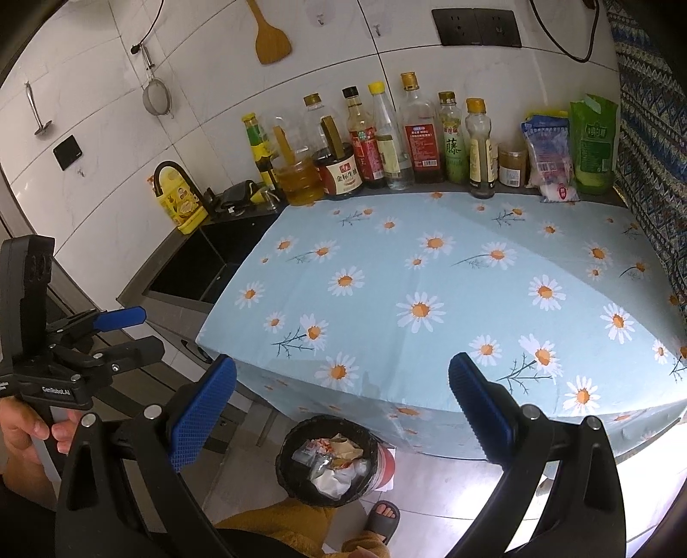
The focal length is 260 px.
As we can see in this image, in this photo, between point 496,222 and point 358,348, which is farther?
point 496,222

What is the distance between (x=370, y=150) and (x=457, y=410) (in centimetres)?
51.6

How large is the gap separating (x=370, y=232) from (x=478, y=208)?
0.714 feet

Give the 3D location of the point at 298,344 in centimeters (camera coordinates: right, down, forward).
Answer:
(-5.9, 8.4, 36.2)

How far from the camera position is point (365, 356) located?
0.318 metres

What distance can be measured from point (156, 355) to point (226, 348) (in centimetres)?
27.2

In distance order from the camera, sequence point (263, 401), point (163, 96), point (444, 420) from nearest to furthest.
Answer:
point (444, 420) → point (163, 96) → point (263, 401)

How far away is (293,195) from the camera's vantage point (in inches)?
25.36

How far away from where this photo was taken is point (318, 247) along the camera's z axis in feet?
1.655

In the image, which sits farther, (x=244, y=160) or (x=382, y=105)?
(x=244, y=160)

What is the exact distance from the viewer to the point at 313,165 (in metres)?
0.585

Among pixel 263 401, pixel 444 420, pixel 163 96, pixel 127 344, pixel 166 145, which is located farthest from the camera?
pixel 263 401

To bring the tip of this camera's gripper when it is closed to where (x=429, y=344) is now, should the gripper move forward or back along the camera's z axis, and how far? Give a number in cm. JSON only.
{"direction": "forward", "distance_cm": 17.1}

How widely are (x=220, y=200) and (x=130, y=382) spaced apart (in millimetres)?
743

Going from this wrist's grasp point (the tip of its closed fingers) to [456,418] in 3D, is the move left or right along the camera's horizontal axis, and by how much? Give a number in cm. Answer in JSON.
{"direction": "right", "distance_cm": 13.0}

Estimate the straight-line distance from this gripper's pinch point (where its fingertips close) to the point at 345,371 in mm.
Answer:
196

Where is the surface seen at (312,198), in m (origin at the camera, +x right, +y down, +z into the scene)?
(-0.071, -0.219, 0.643)

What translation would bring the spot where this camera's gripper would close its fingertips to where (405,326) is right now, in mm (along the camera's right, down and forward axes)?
(82, 17, 200)

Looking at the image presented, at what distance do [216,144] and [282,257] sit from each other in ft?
1.744

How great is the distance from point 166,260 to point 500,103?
1.035 meters

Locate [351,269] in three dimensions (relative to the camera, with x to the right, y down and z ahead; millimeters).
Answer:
(19, -26, 431)

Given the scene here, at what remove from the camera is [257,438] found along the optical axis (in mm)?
1104

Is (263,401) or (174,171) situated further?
(263,401)

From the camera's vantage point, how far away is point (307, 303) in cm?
41.1

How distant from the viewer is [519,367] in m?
0.238

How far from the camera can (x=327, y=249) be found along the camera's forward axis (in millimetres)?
488

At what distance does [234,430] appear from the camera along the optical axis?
3.744 ft
